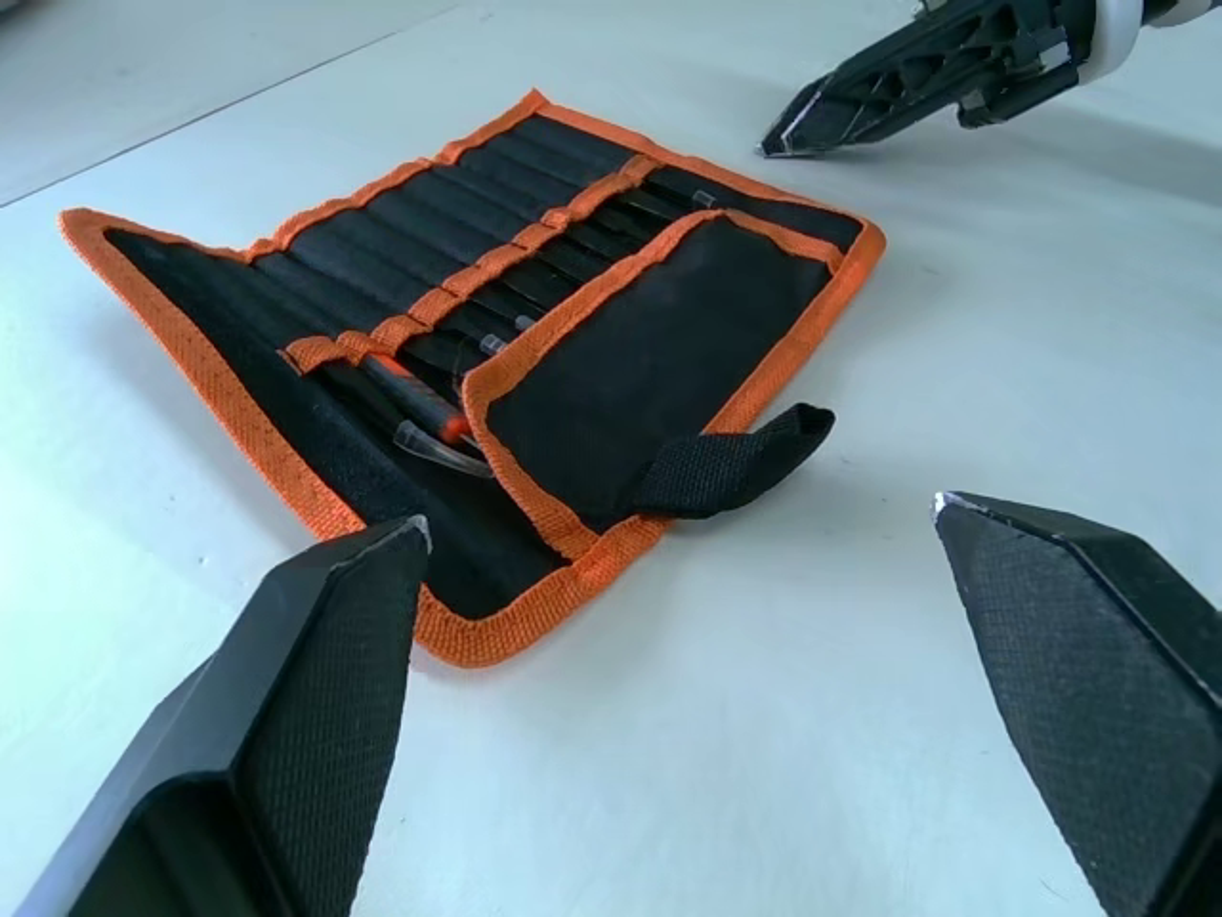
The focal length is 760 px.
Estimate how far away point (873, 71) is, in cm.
27.4
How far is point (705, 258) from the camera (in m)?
0.25
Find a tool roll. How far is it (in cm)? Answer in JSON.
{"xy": [527, 342], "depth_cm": 22.2}
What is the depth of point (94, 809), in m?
0.05
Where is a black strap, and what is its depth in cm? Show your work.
Position in the image: (701, 476)
Edges: (628, 497), (824, 439)
Size in the image = √((824 − 628)² + (497 − 439)²) = 204 px
Physical size ≈ 5.5 cm
Distance = focal length × physical size / size in the image = 760 × 5.5 / 204 = 20.5 cm
